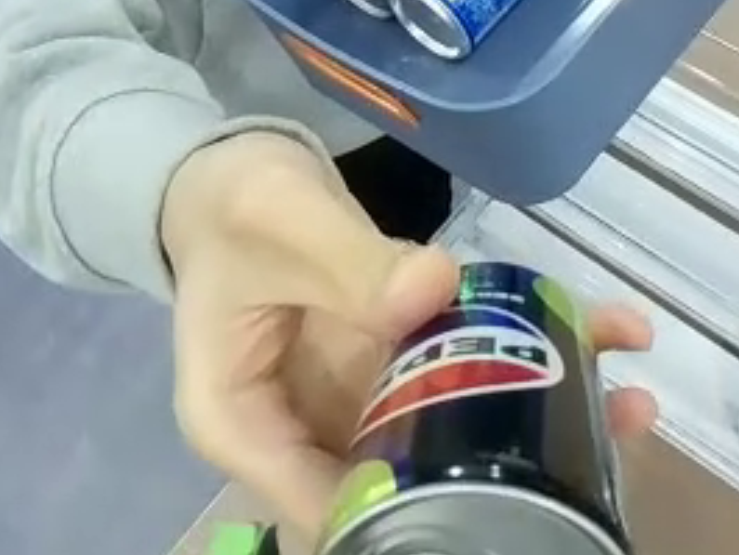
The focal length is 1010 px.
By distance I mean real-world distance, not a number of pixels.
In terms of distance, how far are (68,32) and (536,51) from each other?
0.222 m

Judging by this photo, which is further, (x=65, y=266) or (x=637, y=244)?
(x=637, y=244)

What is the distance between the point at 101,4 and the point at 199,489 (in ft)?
4.530

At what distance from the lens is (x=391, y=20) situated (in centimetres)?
49.0

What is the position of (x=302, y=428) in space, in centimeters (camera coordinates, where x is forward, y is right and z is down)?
(28.9, -2.0, 4.3)

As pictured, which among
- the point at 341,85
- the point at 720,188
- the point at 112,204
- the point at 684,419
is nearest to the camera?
the point at 112,204

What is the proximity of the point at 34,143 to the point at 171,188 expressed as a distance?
85 mm

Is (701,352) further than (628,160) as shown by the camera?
No

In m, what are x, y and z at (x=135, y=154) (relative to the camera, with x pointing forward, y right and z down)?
(0.326, -0.078, -0.039)

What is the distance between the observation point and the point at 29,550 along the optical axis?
1.733m

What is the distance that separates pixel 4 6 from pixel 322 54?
141mm

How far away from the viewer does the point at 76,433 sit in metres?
1.805

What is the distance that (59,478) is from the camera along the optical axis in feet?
5.824

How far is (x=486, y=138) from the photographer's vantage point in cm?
39.4

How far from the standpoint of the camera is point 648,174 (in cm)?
66.5

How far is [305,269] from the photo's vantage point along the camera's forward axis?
10.39 inches

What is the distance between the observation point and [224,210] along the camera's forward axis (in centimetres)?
28.3

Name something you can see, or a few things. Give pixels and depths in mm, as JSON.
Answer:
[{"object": "black Pepsi can", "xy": [481, 522], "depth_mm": 162}]
